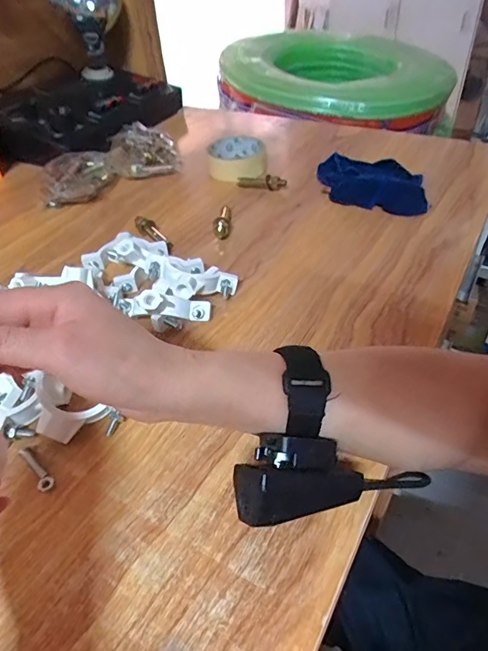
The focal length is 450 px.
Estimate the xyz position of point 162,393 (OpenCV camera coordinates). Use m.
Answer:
(-0.041, 0.034, 0.230)

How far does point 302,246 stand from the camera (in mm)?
499

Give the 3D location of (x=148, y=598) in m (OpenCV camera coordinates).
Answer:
(-0.052, 0.150, 0.248)

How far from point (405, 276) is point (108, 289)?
28.8cm

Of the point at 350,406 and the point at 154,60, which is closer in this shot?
the point at 350,406

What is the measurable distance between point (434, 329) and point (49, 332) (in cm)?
31.6

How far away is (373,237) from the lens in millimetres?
492

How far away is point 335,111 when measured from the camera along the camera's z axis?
2.930ft

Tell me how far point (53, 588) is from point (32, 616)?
0.016 m

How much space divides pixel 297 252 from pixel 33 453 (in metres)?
0.320

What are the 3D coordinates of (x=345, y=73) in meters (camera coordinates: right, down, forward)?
(0.284, -0.706, 1.268)

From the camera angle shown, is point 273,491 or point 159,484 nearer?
point 273,491

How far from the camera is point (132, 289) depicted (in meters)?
0.449

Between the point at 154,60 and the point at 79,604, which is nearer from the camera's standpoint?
the point at 79,604

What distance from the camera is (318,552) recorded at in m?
0.261

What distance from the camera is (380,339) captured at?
387mm

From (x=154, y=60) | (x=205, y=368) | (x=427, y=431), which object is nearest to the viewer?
(x=205, y=368)

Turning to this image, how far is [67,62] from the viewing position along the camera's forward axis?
86.6 centimetres

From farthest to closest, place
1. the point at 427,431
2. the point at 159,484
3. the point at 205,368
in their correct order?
the point at 159,484 → the point at 427,431 → the point at 205,368

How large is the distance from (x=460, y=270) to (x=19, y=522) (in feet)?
1.386

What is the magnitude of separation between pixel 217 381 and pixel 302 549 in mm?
115

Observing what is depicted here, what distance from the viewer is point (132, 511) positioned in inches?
11.20

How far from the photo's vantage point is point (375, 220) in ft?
1.719
